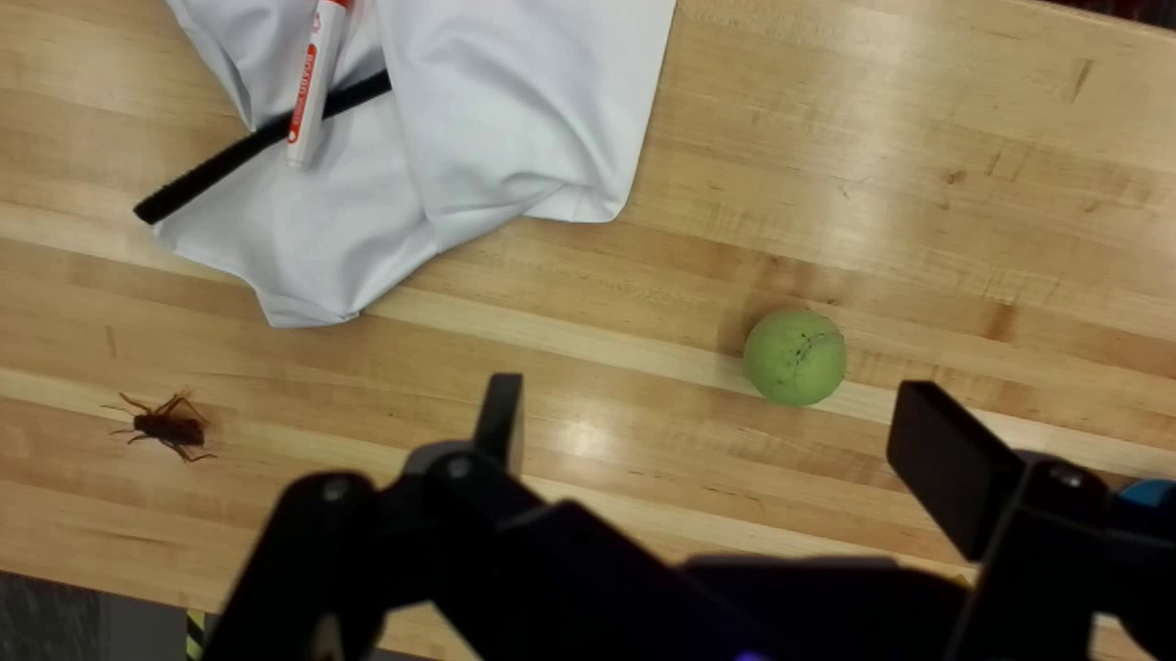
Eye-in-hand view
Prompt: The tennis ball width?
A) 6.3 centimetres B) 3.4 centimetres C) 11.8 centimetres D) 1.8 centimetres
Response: A

